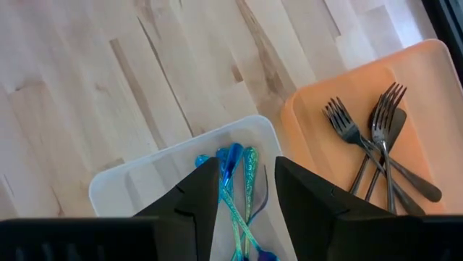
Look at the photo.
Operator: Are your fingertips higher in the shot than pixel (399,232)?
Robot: yes
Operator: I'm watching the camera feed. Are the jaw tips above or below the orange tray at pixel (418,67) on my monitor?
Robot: below
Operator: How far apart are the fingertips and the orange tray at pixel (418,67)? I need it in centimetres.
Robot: about 33.1 centimeters
